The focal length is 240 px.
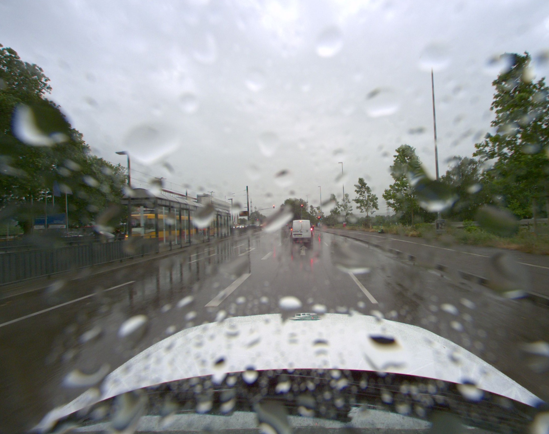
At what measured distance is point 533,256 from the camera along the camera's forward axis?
23.1 feet

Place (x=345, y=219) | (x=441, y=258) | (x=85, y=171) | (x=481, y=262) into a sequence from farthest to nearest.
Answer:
(x=345, y=219)
(x=85, y=171)
(x=441, y=258)
(x=481, y=262)

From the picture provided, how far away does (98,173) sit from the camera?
114ft

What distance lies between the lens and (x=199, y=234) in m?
18.8

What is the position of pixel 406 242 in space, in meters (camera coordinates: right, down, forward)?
(8.10, 1.53, 14.06)

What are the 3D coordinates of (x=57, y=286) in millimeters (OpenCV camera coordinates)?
(-5441, 1757, 6711)

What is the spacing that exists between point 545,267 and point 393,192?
16.5 m

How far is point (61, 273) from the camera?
7644mm

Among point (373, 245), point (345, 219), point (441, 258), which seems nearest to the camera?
point (441, 258)

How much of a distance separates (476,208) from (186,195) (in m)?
60.0

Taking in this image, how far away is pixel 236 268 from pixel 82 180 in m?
33.5

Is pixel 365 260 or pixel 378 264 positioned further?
pixel 365 260

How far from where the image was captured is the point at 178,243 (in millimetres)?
15285

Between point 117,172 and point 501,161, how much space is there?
62.2m

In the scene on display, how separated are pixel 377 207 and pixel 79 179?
38.8m

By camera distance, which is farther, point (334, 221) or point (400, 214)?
point (400, 214)

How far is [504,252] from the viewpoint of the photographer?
821 centimetres

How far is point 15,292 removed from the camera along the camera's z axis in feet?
19.1

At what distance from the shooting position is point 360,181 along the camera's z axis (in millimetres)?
34908

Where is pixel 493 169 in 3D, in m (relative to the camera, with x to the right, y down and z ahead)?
(9.15, -1.97, 9.28)

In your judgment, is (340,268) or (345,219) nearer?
(340,268)

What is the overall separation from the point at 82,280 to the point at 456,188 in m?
59.2

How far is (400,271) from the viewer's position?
691cm
